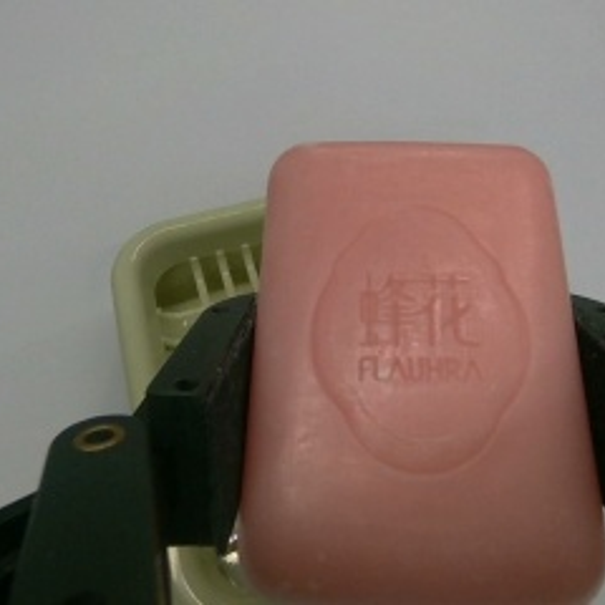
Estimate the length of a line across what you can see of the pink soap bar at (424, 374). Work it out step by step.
Real span ≈ 4.9 cm
Opposite edges: (253, 374), (578, 374)
Span in pixels = 578 − 253 = 325 px
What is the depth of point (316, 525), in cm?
7.2
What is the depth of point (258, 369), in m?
0.083
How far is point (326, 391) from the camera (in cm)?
7.9
